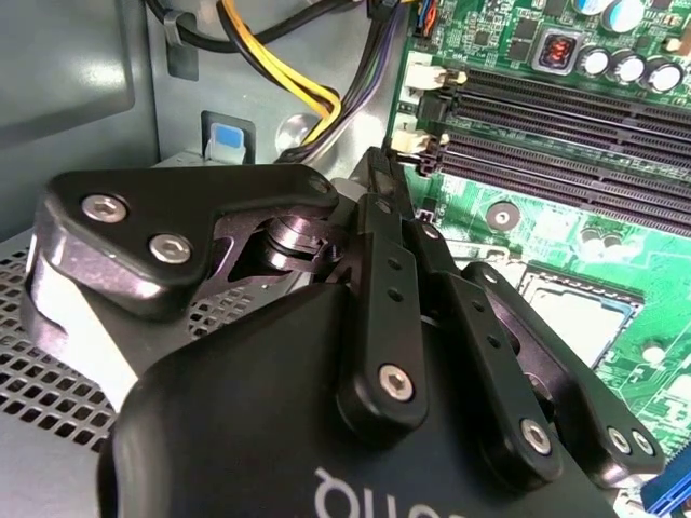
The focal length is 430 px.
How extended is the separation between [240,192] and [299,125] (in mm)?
89

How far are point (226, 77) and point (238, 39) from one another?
3.08 inches

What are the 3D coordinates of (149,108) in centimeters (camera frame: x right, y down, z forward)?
(-8.7, -6.7, 19.1)

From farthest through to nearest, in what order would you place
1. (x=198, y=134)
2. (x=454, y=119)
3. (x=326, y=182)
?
(x=198, y=134), (x=454, y=119), (x=326, y=182)

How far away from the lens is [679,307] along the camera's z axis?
0.156 m

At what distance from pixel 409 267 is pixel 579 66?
0.078 m

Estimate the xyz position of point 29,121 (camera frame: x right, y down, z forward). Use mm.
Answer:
(-104, -45, 141)

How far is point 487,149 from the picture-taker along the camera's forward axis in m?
0.145

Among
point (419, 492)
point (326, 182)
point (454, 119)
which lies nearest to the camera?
point (419, 492)

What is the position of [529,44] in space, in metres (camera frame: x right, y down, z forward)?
(0.057, -0.065, 0.129)

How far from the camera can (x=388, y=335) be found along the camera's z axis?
7.7 cm

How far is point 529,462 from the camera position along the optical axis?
6.6 cm

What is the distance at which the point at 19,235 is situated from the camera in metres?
0.130

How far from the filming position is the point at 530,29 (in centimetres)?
12.7

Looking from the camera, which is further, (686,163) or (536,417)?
(686,163)

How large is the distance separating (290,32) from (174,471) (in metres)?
0.155

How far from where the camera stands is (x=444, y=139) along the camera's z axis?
0.148 meters

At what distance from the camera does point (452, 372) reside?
88 millimetres

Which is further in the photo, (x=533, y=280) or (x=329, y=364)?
(x=533, y=280)

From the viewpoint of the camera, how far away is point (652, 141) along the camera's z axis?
5.02 inches

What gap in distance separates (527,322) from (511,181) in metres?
0.054

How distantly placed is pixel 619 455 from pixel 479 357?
3.5 cm

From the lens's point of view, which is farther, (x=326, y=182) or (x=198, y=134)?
(x=198, y=134)
